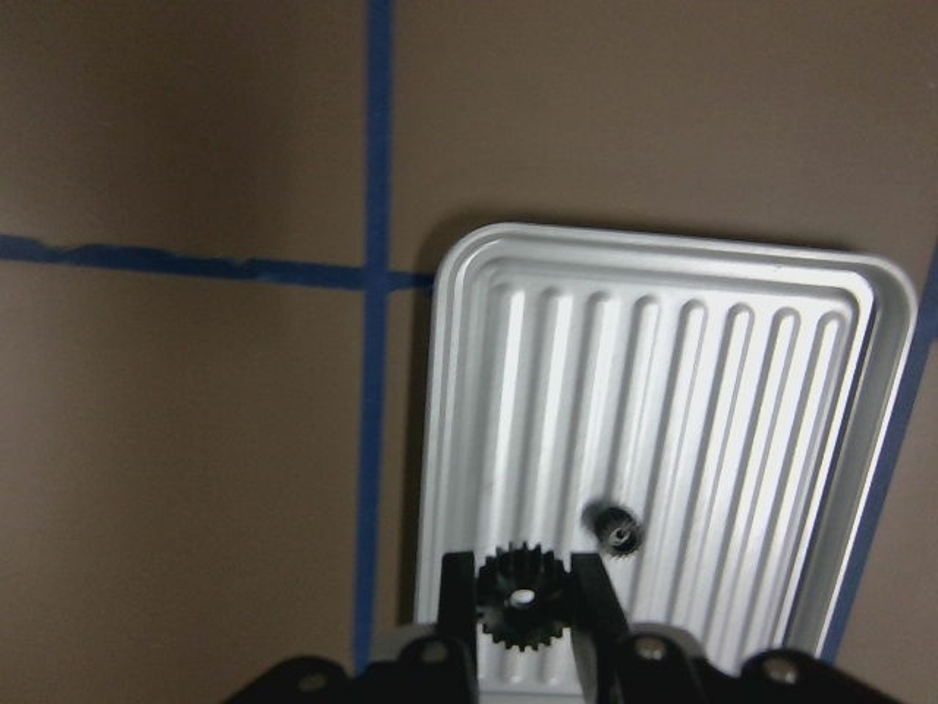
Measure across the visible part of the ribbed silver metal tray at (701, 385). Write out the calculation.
True size ≈ 20.0 cm
Opposite edges: (427, 422), (870, 470)
Size in pixels = √((870 - 427)² + (470 - 422)²) = 446 px
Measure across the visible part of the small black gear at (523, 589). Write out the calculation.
True size ≈ 2.2 cm
Opposite edges: (523, 544), (523, 650)
Size in pixels = 650 - 544 = 106 px
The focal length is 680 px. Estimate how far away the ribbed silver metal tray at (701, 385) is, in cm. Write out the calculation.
Depth = focal length × true size / size in pixels = 680 × 20.0 / 446 = 30.5 cm
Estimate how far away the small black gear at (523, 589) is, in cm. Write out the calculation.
Depth = focal length × true size / size in pixels = 680 × 2.2 / 106 = 14.1 cm
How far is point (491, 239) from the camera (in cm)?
27.3
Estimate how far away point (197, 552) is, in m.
0.314
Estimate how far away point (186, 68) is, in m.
0.254
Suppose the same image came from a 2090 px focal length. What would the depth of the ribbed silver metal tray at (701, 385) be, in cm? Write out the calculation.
Depth = focal length × true size / size in pixels = 2090 × 20.0 / 446 = 93.7 cm
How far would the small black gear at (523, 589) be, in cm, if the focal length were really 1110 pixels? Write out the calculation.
Depth = focal length × true size / size in pixels = 1110 × 2.2 / 106 = 23.0 cm
